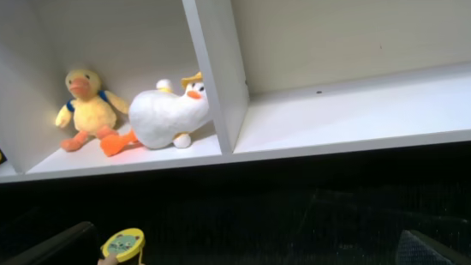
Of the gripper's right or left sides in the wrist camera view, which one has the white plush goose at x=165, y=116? Left
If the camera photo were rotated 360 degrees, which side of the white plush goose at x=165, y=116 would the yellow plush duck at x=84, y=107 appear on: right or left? Left
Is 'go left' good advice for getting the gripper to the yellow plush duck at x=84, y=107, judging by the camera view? Yes
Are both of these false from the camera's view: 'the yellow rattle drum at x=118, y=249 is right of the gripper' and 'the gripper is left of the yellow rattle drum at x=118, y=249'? Yes
